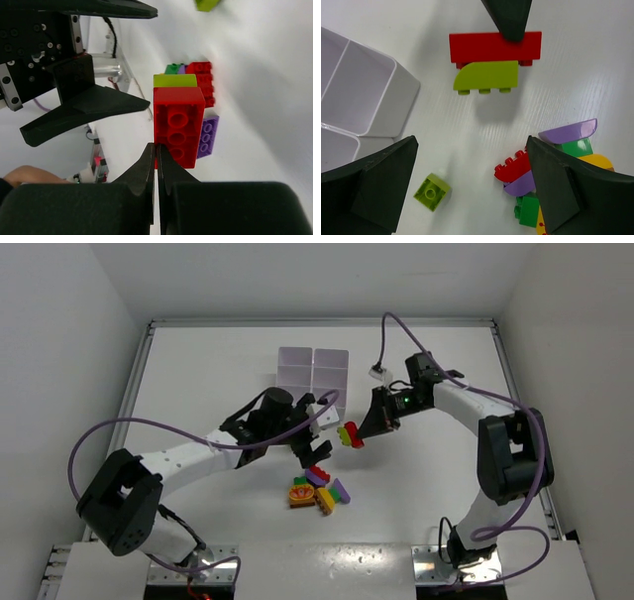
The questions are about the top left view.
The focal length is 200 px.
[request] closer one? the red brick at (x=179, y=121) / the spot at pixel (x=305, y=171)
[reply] The red brick at (x=179, y=121).
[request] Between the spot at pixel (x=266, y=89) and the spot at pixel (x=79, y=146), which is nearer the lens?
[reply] The spot at pixel (x=266, y=89).
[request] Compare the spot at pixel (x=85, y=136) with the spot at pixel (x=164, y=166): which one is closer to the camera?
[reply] The spot at pixel (x=164, y=166).
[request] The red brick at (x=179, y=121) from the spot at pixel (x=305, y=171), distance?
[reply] 15.0 cm.
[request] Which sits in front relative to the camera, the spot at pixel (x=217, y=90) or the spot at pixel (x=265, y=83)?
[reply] The spot at pixel (x=265, y=83).
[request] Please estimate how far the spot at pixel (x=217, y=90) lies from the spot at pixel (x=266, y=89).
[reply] 7.1 cm.
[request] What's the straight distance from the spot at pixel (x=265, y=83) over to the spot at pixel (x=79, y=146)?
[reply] 159.5 cm.
